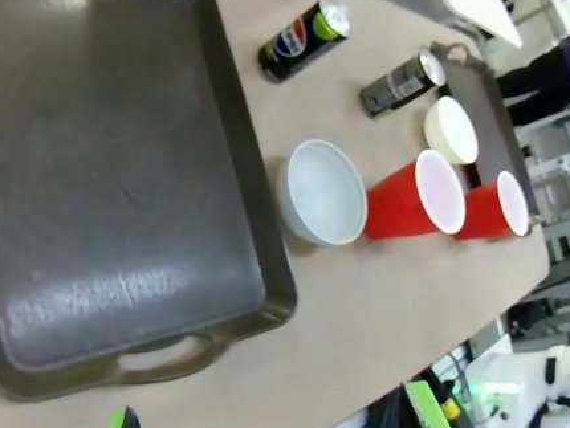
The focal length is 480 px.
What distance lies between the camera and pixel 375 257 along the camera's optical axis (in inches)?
23.78

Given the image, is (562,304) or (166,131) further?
(562,304)

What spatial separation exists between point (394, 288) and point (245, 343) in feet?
0.784

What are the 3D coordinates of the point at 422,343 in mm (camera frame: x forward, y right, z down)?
(607, 184, 170)

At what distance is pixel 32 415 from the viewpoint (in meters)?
0.295

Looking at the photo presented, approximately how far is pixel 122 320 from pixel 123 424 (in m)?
0.267

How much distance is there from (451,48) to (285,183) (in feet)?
2.213

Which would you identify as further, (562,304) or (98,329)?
(562,304)

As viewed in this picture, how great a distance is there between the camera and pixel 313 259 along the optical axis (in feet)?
1.760

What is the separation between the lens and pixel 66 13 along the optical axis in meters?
0.399

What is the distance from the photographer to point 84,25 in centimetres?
41.1

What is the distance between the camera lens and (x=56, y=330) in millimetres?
319

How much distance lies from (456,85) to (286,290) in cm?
67.0

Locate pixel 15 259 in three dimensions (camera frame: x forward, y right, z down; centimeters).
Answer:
(31.3, -19.7, 3.3)

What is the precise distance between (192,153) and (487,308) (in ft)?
1.819

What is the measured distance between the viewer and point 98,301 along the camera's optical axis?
13.92 inches

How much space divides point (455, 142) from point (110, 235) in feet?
1.853

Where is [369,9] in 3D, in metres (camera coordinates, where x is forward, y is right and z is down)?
(0.837, 0.163, -0.380)

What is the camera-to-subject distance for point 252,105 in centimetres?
55.5

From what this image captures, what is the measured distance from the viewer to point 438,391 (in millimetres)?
765

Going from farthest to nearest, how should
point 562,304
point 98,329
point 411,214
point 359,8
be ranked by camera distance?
1. point 562,304
2. point 359,8
3. point 411,214
4. point 98,329

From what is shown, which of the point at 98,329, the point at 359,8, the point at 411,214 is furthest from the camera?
the point at 359,8

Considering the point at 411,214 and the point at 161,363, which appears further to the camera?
the point at 411,214
